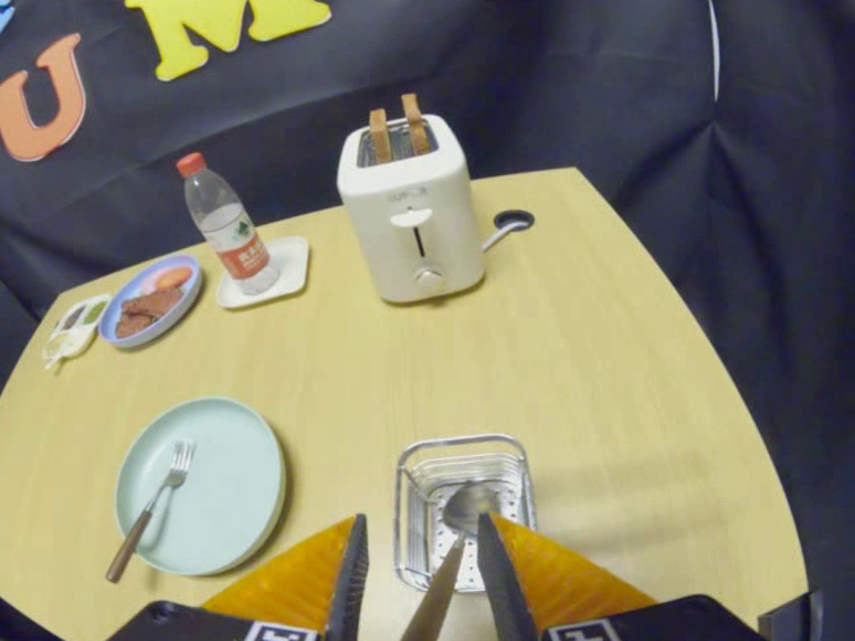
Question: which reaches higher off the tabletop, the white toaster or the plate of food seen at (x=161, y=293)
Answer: The white toaster

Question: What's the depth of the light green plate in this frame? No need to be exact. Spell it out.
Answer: Thirty-two centimetres

